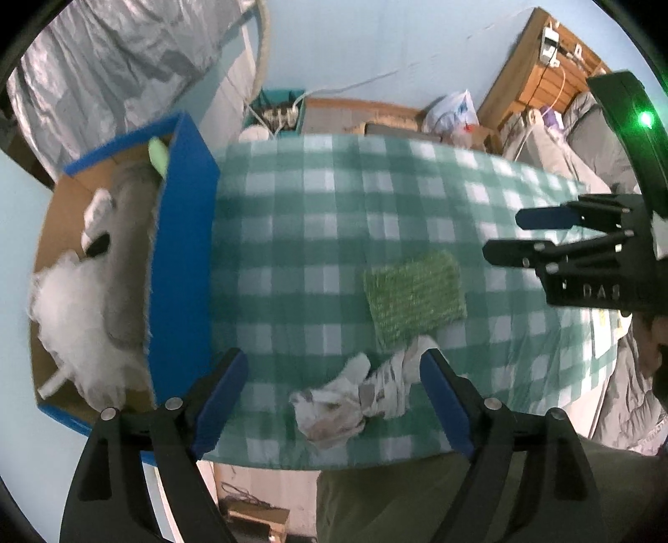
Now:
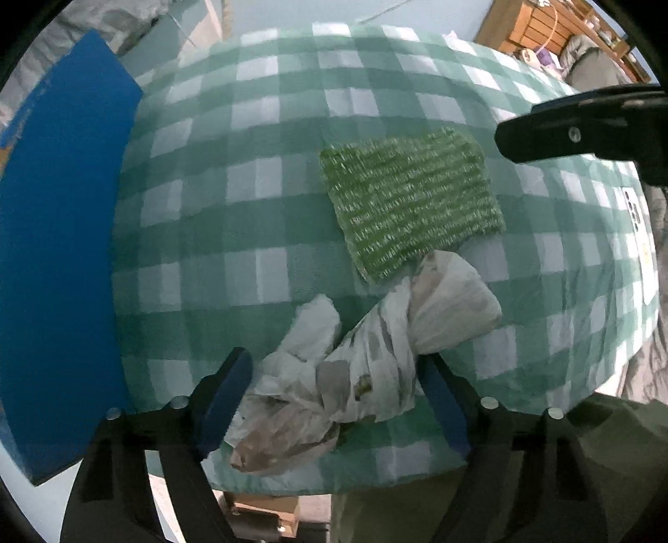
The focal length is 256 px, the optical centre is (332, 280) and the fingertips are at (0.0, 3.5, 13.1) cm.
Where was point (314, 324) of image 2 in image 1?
[357, 367]
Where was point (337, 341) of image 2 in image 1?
[368, 375]
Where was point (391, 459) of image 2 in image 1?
[388, 447]
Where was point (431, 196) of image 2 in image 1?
[423, 301]
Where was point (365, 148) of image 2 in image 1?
[390, 273]
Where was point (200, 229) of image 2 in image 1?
[286, 305]
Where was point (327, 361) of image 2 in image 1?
[364, 384]
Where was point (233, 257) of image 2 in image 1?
[309, 326]
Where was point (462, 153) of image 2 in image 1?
[446, 272]
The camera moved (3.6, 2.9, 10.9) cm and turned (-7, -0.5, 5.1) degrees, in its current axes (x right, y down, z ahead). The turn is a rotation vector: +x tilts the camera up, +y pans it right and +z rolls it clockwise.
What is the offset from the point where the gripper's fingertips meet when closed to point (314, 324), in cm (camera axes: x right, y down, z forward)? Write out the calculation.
Match in image 1: (357, 367)
Lens distortion: small
Without the rotation = (357, 367) rotated by (7, 0.5, -5.1) degrees = (364, 331)
Parallax in x = 364 - 314 = 50 px
Pixels from centre = 364 - 332 = 32 px
Depth = (focal length × move right - pixels from centre × move ahead) / parallax = (256 × 3.6 - 32 × 10.9) / 50 = (921.6 - 348.8) / 50 = 572.8 / 50 = 11.5 cm
Right of the camera = (x - centre x) × depth / focal length = (314 - 332) × 11.5 / 256 = -0.8 cm
Down from the camera = (y - centre y) × depth / focal length = (324 - 280) × 11.5 / 256 = 2.0 cm
Offset = (right, down, depth) - fingertips = (-0.8, 2.0, 11.5) - (0.0, 3.5, 13.1) = (-0.8, -1.5, -1.6) cm
Is that point where the fingertips would close? no
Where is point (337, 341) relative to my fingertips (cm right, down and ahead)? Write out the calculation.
Match in image 1: (368, 375)
Lens distortion: too large to triangulate
Depth ≈ 11.4 cm
Right of the camera = (x - centre x) × depth / focal length = (337 - 332) × 11.4 / 256 = 0.2 cm
Down from the camera = (y - centre y) × depth / focal length = (341 - 280) × 11.4 / 256 = 2.7 cm
Offset = (right, down, depth) - fingertips = (0.2, 2.7, 11.4) - (0.0, 3.5, 13.1) = (0.2, -0.8, -1.7) cm
Is that point where the fingertips would close? maybe
